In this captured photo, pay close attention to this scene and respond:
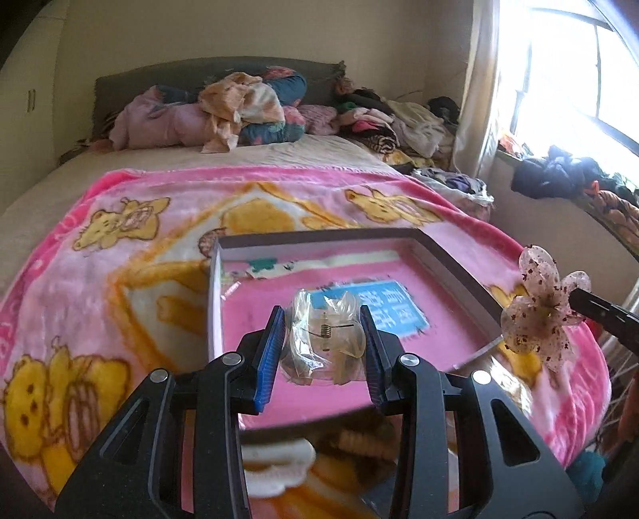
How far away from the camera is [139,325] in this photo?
0.649ft

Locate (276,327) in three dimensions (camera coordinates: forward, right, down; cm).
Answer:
(9.7, -1.7, 3.0)

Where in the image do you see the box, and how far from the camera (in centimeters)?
[451, 260], 31.3 centimeters

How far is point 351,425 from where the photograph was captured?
0.15 m

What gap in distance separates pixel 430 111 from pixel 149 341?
2261mm

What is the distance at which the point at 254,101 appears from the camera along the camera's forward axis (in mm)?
943

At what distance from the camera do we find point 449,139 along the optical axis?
1.51 metres

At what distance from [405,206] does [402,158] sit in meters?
1.16

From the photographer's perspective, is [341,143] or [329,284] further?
[341,143]

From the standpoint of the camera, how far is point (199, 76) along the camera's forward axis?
1.33 metres

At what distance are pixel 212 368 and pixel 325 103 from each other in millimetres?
2028

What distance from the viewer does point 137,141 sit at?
3.109 ft

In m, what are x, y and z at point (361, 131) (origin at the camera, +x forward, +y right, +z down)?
(1.497, 0.284, -0.830)

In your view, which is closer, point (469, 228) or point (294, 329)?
point (294, 329)

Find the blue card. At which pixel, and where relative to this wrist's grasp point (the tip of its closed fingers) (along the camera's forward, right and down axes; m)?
[383,308], offset (0.136, 0.073, 0.026)

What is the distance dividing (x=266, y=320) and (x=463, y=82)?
88.05 inches

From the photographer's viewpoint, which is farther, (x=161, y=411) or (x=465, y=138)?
(x=465, y=138)

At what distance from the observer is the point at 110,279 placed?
236 millimetres

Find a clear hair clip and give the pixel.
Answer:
(326, 339)

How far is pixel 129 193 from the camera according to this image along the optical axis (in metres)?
0.44
